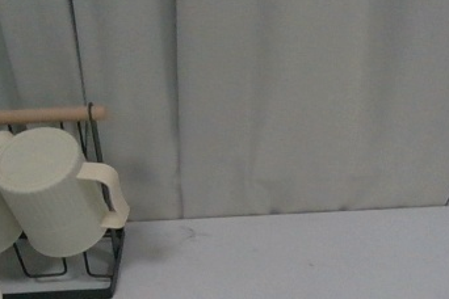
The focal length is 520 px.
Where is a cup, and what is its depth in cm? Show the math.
Position in the image: (43, 176)
Endpoints: (26, 130), (94, 242)
Span in pixels = √((94 − 26)² + (242 − 130)²) = 131 px
Physical span ≈ 11.6 cm
Distance from the camera = focal length × physical span ÷ span in pixels = 520 × 11.6 ÷ 131 = 46.0 cm
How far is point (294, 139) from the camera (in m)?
0.590
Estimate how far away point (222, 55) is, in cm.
52.2
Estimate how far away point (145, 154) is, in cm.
58.4
